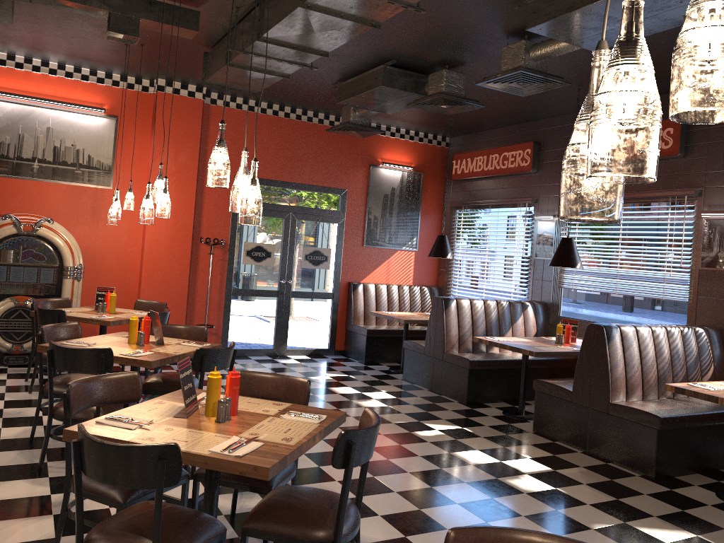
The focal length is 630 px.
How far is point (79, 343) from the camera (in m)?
4.66
